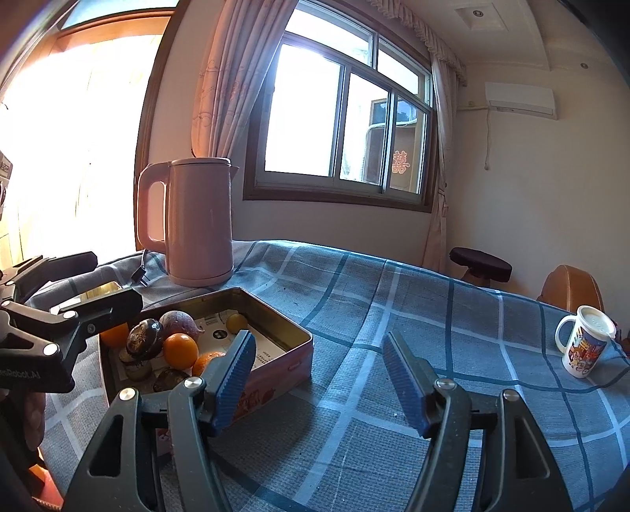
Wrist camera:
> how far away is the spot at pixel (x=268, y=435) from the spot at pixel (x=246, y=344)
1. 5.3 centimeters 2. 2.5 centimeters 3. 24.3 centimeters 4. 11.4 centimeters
4
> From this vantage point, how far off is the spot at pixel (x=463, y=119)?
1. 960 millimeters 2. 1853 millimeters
2
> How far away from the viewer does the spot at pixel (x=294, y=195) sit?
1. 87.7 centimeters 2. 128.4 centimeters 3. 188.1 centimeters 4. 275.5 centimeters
2
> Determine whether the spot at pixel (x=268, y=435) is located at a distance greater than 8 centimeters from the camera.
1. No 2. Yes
2
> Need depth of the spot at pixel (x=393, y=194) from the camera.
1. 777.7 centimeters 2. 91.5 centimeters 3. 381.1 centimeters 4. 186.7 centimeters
4
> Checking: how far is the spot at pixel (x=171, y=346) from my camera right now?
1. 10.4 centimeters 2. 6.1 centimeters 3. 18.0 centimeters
3
